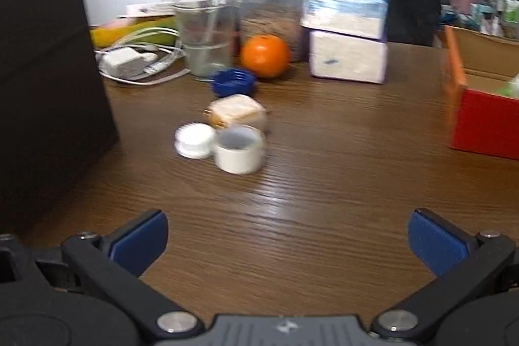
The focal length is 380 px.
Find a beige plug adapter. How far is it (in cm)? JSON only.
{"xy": [238, 111], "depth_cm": 37.7}
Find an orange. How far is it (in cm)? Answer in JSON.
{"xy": [265, 55], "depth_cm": 49.5}
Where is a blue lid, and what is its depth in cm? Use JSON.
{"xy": [233, 82], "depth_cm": 48.8}
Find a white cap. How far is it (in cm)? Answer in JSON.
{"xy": [194, 140], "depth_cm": 36.2}
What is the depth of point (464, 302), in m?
0.066
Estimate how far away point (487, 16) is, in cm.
199.5
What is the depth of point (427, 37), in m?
1.598
